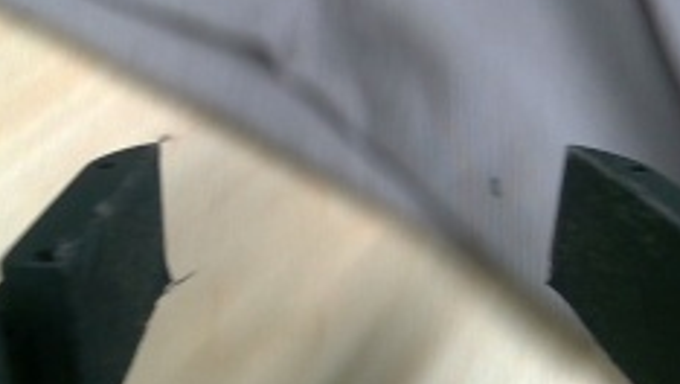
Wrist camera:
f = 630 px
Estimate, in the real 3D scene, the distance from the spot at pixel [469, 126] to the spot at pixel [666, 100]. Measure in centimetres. 5.6
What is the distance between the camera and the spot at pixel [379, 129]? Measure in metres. 0.154
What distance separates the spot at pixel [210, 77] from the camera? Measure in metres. 0.154
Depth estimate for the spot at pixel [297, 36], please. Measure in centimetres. 16.1
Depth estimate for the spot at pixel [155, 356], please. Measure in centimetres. 12.8
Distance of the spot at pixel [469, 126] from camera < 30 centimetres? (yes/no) Yes.
